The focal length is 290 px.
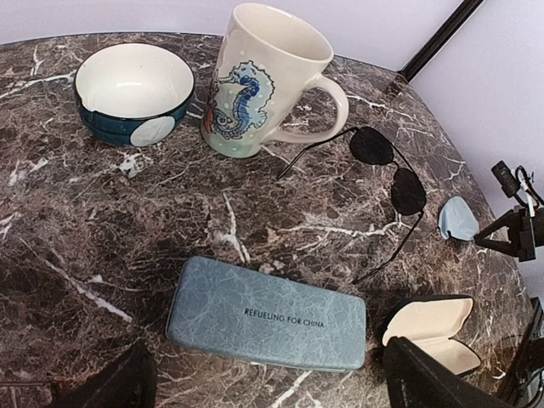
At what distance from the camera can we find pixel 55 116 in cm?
24.1

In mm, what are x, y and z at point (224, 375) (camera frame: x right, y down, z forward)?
(-31, 132, 199)

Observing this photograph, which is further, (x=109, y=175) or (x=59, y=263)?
(x=109, y=175)

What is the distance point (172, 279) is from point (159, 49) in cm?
22.1

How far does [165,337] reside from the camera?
196 mm

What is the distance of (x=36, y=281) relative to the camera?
0.564 ft

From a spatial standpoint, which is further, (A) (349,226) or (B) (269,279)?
(A) (349,226)

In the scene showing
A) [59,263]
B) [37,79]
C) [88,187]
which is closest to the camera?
[59,263]

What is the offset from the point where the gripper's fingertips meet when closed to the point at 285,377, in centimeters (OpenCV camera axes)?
(1.5, 9.0, 12.2)

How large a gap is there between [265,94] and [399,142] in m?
0.35

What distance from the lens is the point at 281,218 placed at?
29.3 cm

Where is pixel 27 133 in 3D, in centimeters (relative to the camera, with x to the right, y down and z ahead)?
(-23.8, -7.2, 22.0)

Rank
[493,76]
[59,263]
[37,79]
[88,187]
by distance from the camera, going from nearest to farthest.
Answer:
[59,263] → [88,187] → [37,79] → [493,76]

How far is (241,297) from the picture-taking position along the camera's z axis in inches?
7.93

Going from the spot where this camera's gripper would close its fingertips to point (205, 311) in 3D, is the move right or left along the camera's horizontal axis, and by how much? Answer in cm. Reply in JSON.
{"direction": "left", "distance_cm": 4.3}

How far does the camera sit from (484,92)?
564 millimetres

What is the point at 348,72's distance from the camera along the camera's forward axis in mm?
533

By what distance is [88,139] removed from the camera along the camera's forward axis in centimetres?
24.7

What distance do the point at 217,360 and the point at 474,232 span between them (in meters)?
0.48

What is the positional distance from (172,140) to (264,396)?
254 mm

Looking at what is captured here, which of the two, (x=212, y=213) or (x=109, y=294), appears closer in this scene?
(x=109, y=294)

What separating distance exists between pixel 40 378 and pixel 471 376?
1.609 ft

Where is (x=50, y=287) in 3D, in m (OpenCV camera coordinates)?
(-0.164, 0.063, 0.175)

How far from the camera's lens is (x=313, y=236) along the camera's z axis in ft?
0.98

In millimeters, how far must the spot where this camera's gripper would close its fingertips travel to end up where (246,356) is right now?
104

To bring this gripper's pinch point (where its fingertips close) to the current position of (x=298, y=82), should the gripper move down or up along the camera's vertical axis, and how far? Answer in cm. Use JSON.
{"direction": "up", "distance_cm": 15.1}

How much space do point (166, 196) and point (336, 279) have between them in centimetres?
18.3
